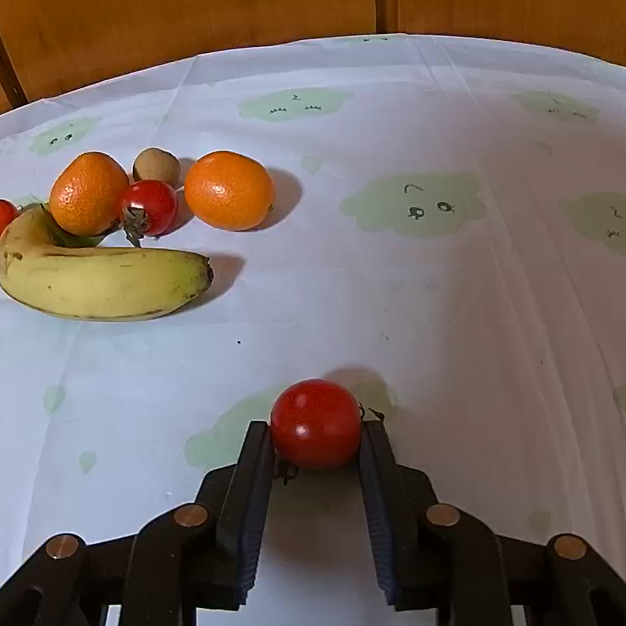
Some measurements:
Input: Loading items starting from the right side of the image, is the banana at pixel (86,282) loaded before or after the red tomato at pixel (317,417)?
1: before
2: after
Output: 2
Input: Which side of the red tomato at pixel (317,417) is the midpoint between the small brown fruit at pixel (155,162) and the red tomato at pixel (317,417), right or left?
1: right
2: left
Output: 2
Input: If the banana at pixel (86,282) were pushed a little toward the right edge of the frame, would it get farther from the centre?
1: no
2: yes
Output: 1
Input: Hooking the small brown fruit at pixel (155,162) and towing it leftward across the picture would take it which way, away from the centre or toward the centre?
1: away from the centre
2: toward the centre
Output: 1
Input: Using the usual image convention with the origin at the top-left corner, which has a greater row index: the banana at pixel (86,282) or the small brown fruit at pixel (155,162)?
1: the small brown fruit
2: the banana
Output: 2
